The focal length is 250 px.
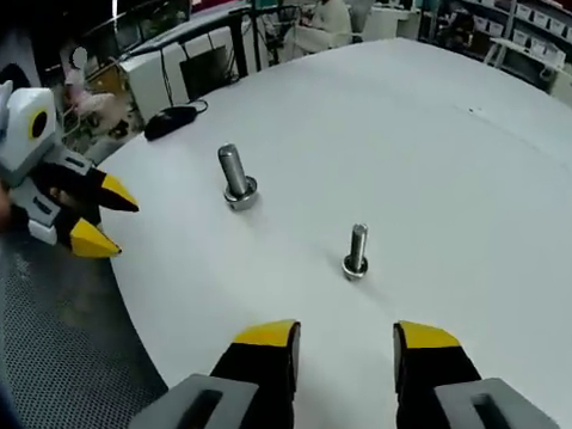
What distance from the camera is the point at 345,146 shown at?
313 mm

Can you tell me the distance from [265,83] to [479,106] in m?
0.468

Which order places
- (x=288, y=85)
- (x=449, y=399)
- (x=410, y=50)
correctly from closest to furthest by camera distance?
1. (x=449, y=399)
2. (x=288, y=85)
3. (x=410, y=50)

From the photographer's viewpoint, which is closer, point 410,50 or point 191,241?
point 191,241

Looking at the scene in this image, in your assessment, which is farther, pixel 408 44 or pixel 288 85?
pixel 408 44

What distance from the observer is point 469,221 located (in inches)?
8.19

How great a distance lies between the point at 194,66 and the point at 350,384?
7.264ft

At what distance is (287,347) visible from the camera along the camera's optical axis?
0.083 meters

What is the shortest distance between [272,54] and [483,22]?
14.003 feet

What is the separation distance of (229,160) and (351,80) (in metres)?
0.387

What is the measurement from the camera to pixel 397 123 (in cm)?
33.9

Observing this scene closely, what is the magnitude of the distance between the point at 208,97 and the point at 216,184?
326 millimetres

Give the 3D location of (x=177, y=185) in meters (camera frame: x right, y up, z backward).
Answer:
(-0.149, 0.038, -0.318)

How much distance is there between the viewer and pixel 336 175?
11.01 inches

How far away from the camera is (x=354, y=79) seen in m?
0.473

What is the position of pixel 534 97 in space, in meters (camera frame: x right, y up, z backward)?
(0.730, 0.373, -0.417)

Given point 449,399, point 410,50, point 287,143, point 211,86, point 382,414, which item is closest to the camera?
point 449,399

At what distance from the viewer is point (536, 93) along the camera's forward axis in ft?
1.449

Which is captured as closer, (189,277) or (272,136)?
(189,277)

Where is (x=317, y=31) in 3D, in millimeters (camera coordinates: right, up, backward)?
(190, 1612, -1794)

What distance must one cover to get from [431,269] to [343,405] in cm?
13.5

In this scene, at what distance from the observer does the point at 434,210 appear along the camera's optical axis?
0.225 meters

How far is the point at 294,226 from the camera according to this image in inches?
9.54
